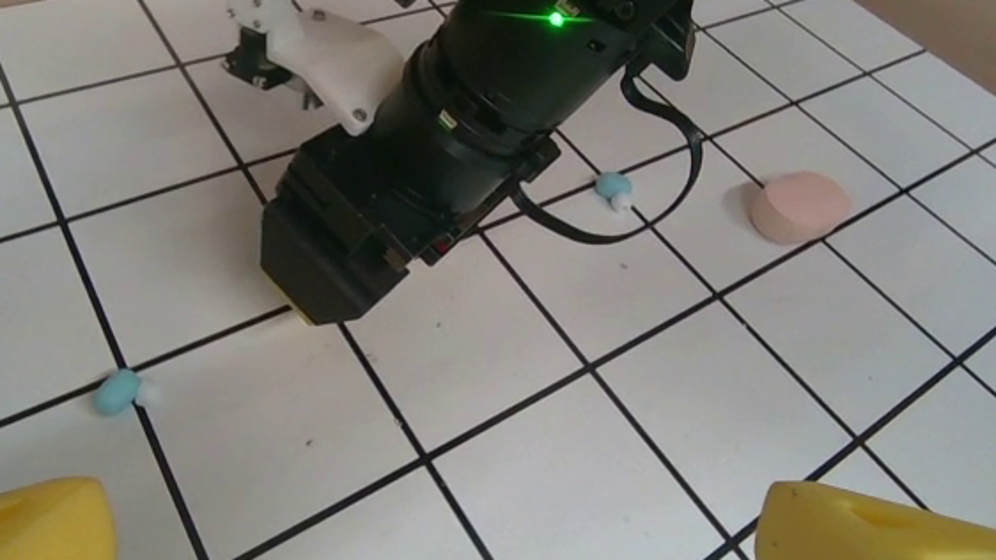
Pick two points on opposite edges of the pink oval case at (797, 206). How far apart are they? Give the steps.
Real size: about 4.3 cm
Opposite edges: (773, 182), (824, 233)
Size in the image = sqrt((824 - 773)^2 + (233 - 182)^2) = 72 px
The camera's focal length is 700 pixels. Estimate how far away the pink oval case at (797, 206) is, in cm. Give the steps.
Depth = focal length * real size / size in the image = 700 * 4.3 / 72 = 41.8 cm
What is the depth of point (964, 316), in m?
0.417
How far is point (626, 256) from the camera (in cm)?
40.7
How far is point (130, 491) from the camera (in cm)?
28.6
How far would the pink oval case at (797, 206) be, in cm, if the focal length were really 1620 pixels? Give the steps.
Depth = focal length * real size / size in the image = 1620 * 4.3 / 72 = 96.8 cm
